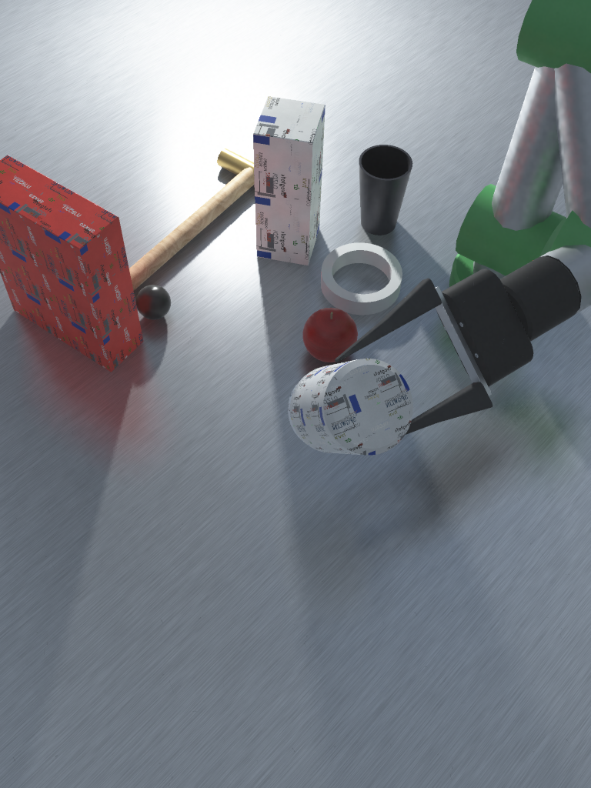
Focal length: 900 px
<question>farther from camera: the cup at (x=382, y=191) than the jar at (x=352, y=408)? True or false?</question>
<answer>True.</answer>
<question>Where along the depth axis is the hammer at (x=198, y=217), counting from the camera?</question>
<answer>118.7 cm.</answer>
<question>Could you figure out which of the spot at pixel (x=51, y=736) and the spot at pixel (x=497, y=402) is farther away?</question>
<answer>The spot at pixel (x=497, y=402).</answer>
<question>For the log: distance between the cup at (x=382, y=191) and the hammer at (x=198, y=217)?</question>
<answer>24.6 cm.</answer>
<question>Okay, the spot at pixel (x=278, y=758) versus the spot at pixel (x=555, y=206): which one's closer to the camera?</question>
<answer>The spot at pixel (x=278, y=758).</answer>
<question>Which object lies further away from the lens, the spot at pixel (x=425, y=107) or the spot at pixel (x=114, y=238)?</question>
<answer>The spot at pixel (x=425, y=107).</answer>
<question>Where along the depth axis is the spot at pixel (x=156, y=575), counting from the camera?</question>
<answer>91.9 cm.</answer>
